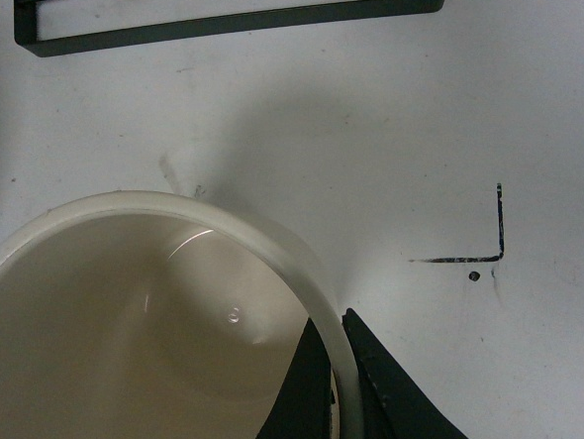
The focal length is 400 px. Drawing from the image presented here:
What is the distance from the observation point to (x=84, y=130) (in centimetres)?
21.4

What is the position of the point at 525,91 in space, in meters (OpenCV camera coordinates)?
(0.108, -0.059, 0.185)

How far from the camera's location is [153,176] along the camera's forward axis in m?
0.21

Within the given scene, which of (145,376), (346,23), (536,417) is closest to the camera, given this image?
(145,376)

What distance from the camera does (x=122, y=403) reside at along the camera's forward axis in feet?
0.44

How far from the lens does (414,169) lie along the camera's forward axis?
18.8 cm

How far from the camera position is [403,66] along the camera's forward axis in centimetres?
19.3

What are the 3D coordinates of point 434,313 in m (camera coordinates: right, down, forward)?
(0.066, 0.044, 0.182)

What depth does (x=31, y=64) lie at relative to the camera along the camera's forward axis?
0.731ft

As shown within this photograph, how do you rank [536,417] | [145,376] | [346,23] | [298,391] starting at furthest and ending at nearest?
1. [346,23]
2. [536,417]
3. [145,376]
4. [298,391]

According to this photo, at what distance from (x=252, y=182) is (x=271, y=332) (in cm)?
7.6

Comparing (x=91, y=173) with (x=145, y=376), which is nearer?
(x=145, y=376)

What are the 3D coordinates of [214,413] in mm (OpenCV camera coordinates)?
(-30, 75, 150)

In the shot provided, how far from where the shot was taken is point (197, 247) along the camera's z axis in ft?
0.53

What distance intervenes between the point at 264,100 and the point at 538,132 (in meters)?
0.13

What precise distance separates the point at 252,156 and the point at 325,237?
2.15 inches

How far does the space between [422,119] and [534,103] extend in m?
0.05

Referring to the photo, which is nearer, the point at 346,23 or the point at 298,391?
the point at 298,391

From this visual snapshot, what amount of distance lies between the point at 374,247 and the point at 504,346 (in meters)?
0.07

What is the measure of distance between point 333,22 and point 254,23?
0.04m

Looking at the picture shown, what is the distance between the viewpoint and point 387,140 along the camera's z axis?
0.627 feet

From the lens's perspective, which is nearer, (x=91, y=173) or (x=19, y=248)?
(x=19, y=248)

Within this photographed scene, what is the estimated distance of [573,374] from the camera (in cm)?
17.3
